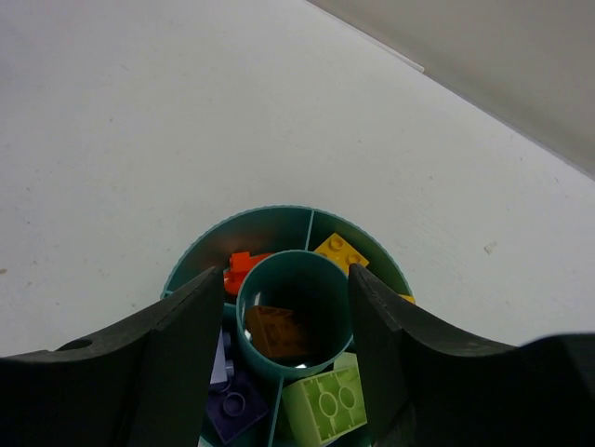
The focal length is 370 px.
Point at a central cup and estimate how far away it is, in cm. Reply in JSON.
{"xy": [298, 281], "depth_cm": 22.4}
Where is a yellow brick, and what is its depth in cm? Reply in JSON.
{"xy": [336, 249], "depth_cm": 24.5}
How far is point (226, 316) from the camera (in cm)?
21.1
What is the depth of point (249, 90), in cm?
42.4
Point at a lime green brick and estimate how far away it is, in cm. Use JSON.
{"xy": [323, 404], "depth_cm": 19.3}
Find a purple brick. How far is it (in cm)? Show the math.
Pixel: (234, 409)
Edge pixels: (211, 422), (255, 389)
Apparent size = sqrt((255 - 211)**2 + (422 - 389)**2) = 55 px
Real size ~ 3.1 cm
Distance from the camera = focal length * real size / apparent size = 370 * 3.1 / 55 = 20.9 cm
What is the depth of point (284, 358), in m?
0.23
